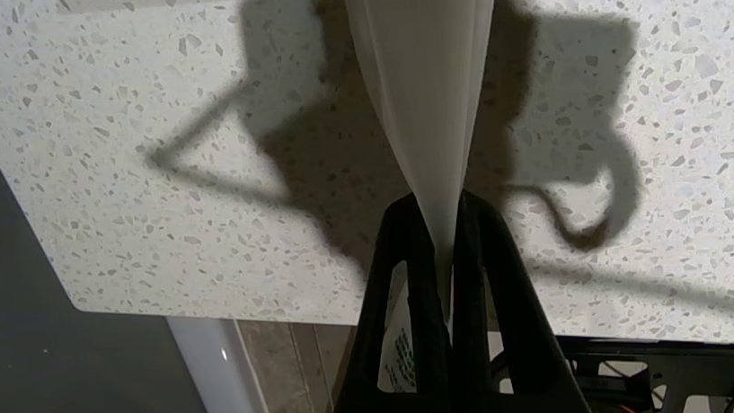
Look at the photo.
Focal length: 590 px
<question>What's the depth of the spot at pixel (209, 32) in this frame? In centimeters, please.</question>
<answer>19.3 centimeters.</answer>
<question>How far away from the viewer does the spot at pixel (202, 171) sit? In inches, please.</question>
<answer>8.8 inches.</answer>
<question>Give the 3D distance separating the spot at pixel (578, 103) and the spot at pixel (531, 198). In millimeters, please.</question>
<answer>37 millimeters.</answer>
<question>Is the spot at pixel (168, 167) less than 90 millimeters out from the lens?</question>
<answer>No.</answer>
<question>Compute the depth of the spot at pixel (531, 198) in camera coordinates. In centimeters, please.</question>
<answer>20.4 centimeters.</answer>
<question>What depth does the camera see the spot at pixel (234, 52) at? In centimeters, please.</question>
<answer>19.5 centimeters.</answer>
